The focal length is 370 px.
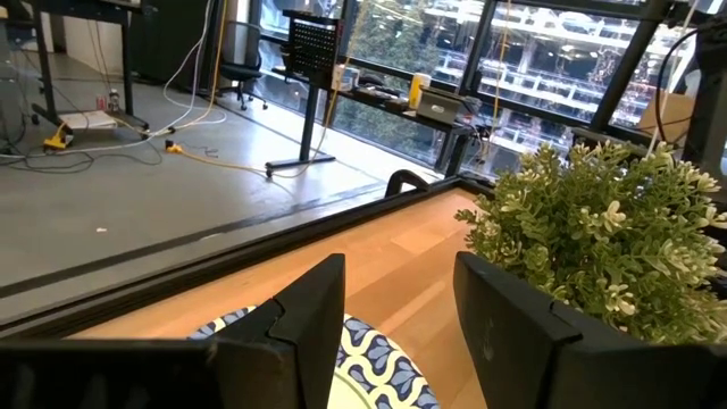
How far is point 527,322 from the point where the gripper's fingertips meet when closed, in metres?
0.048

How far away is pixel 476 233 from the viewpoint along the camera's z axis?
29.5 cm

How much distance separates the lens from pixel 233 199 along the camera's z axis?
222.9 cm

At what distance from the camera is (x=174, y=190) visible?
216.6 cm

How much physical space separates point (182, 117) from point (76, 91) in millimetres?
863

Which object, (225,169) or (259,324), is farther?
(225,169)

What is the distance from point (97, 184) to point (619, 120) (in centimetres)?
244.2

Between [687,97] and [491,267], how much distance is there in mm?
1287

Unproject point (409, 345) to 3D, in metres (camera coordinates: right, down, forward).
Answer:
(0.038, 0.125, 0.332)

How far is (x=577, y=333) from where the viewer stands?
2.41 inches

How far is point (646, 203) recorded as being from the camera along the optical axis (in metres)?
0.243

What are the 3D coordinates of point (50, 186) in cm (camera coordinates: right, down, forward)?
(-165.6, -11.1, 190.3)

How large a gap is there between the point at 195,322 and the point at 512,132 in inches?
122.86

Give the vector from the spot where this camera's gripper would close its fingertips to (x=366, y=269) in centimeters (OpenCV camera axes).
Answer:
(-1.1, 5.2, 31.5)

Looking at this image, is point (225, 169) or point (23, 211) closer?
point (23, 211)

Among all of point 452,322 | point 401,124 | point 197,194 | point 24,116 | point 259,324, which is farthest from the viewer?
point 401,124

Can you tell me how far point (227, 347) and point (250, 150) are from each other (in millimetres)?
3159

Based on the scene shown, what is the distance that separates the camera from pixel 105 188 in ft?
6.605

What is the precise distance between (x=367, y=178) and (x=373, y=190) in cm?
22.2

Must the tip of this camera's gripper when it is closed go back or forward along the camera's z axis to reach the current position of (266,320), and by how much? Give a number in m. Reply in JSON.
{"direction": "back", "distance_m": 0.044}

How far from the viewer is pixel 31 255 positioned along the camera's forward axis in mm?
1443

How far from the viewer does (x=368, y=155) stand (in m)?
3.579

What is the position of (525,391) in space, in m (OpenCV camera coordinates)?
(0.029, 0.033, 0.067)

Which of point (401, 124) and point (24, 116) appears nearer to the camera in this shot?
point (24, 116)

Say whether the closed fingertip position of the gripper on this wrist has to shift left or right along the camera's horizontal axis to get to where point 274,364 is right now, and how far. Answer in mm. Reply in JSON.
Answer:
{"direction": "left", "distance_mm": 23}

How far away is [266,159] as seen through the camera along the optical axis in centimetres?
291.7

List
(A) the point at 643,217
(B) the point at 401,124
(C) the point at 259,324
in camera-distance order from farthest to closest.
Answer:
1. (B) the point at 401,124
2. (A) the point at 643,217
3. (C) the point at 259,324
